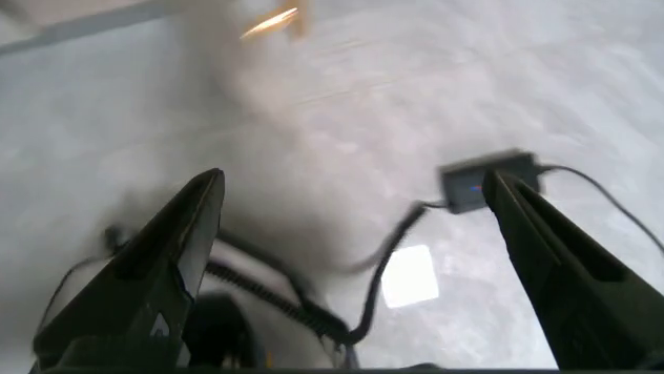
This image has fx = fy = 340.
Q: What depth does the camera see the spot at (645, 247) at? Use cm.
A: 77.3 cm.
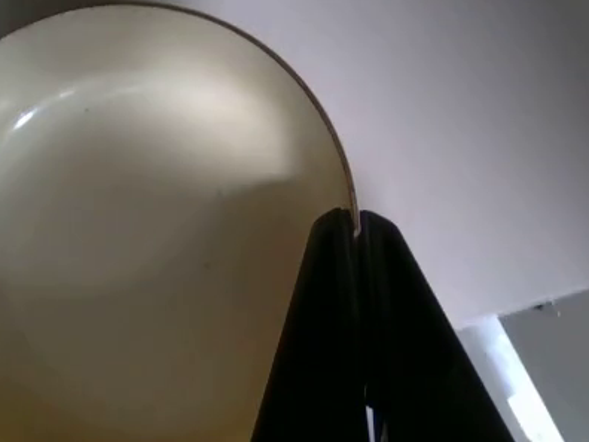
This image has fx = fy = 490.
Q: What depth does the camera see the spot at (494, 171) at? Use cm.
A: 18.3 cm.
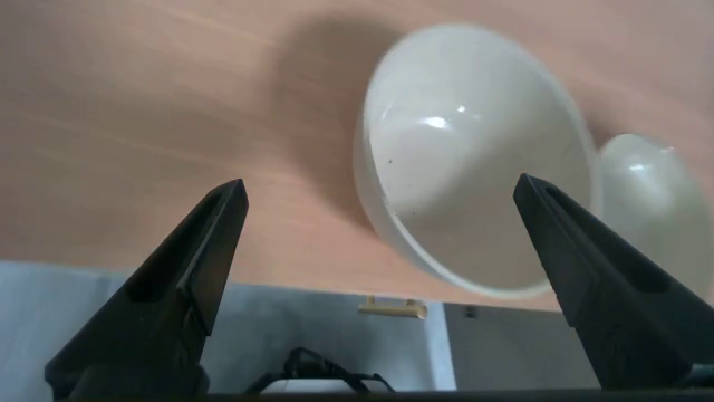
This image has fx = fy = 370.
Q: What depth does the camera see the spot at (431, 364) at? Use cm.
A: 106.2 cm.
